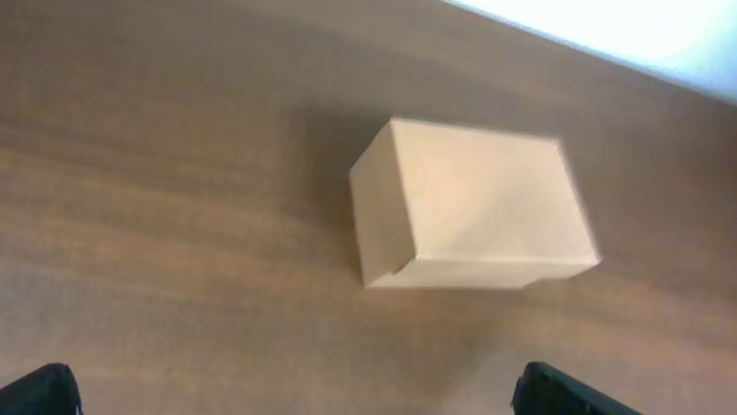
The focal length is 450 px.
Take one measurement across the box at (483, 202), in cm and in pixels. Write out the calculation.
Physical span ≈ 22.1 cm
Edges: (353, 202), (580, 202)
Span in pixels = 580 − 353 = 227 px
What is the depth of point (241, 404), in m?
0.373
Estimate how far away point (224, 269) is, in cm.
41.5
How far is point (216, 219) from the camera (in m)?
0.432
